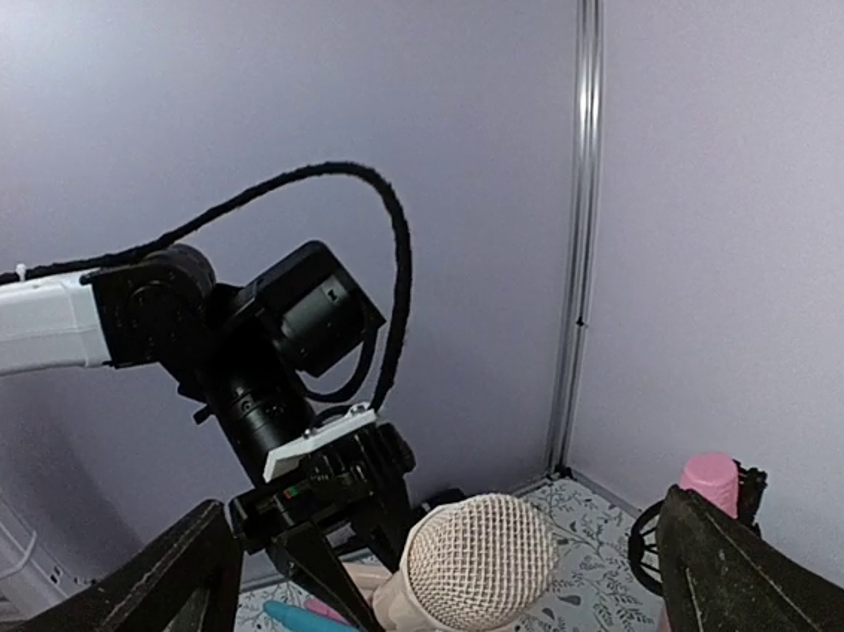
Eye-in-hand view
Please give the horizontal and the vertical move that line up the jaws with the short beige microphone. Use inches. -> 0.4 inches to the right; 2.2 inches down.
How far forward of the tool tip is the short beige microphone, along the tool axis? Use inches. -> About 1.0 inches.
